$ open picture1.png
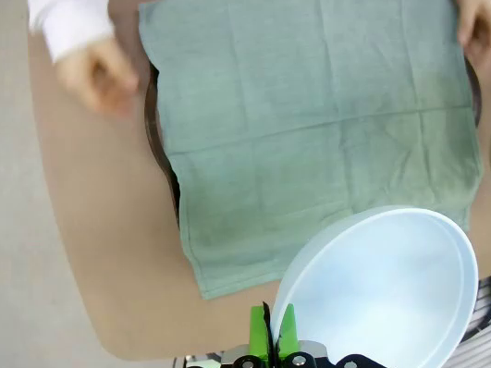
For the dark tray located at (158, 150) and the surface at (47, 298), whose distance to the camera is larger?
The surface at (47, 298).
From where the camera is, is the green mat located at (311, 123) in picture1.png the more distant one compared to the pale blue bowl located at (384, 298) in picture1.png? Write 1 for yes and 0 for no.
1
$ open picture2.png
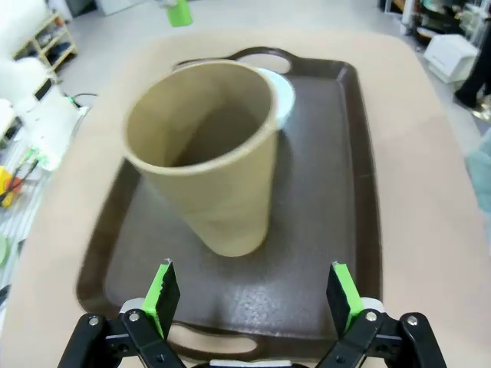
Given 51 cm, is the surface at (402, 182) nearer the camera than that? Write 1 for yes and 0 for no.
1
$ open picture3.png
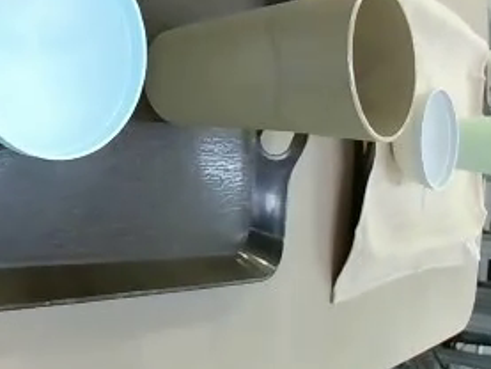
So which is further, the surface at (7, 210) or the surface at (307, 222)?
The surface at (307, 222).
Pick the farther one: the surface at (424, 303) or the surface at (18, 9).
The surface at (424, 303).
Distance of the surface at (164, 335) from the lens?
51.4 cm.
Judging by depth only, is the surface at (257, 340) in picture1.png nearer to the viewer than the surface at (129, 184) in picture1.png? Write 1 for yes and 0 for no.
1
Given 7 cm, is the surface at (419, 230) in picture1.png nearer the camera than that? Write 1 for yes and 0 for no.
0
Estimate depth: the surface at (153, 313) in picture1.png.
41.1 cm.
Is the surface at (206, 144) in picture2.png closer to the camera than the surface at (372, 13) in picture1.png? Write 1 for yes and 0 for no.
1
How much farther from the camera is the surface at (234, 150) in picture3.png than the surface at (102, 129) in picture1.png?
20.0 cm.
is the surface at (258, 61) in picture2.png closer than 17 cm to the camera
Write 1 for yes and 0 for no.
0
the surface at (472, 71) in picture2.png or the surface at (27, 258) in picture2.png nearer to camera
The surface at (27, 258) in picture2.png.
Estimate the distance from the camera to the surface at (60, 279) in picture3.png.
40.3 cm.
